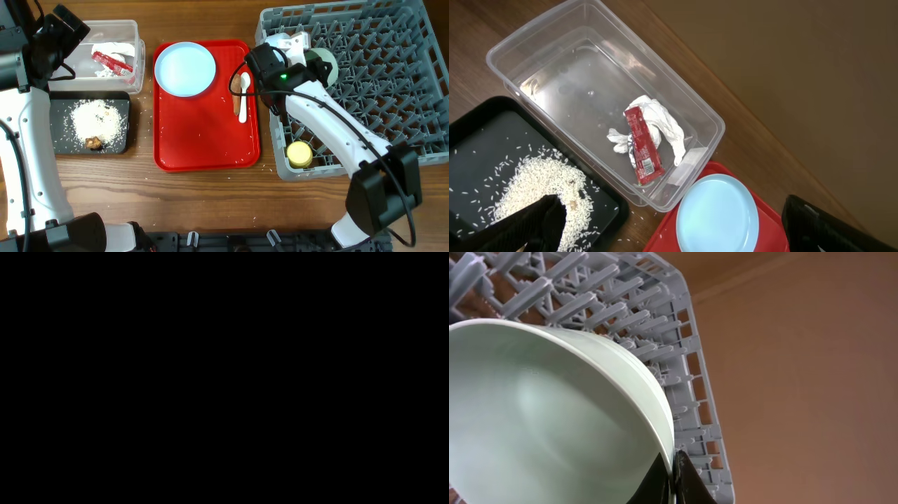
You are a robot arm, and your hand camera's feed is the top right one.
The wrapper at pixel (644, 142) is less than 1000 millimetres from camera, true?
Yes.
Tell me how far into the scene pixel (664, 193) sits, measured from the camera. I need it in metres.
0.381
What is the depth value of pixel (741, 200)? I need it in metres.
0.475
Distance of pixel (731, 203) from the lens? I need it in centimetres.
46.8
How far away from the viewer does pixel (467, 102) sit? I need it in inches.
13.7
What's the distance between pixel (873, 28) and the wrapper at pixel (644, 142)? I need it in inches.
14.7
